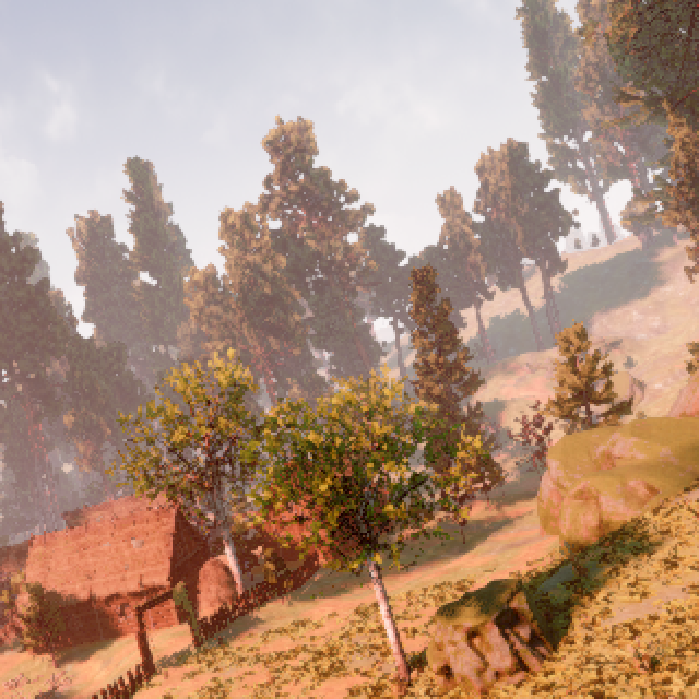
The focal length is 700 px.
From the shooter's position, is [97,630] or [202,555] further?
[202,555]

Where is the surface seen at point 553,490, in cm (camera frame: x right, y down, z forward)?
(1109, 819, 4051)

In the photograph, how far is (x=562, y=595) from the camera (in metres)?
24.7

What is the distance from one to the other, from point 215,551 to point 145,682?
22885 millimetres

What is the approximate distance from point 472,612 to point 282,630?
18017 millimetres

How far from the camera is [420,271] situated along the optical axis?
7483 cm

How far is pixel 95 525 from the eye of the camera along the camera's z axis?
166 ft

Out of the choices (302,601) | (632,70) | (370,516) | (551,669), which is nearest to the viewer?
(551,669)

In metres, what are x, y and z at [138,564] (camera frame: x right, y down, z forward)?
(-15.22, 15.55, 47.12)

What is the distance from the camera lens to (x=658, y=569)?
23.2 m

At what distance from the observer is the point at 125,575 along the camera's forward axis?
4648 centimetres

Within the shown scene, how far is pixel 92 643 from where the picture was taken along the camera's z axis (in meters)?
46.4

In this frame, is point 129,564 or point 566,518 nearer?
point 566,518

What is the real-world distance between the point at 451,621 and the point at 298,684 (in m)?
9.64

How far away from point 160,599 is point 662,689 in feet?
85.1

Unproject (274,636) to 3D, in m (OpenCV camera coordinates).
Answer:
(-4.09, 15.17, 35.08)

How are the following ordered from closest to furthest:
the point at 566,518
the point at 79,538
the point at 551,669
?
the point at 551,669, the point at 566,518, the point at 79,538

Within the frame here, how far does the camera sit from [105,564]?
47.6 meters

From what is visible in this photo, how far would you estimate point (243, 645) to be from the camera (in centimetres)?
3485

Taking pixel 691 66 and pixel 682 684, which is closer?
pixel 682 684

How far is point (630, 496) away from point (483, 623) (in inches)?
545

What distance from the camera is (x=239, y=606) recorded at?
41.2 meters

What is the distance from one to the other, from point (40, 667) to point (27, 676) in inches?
39.7
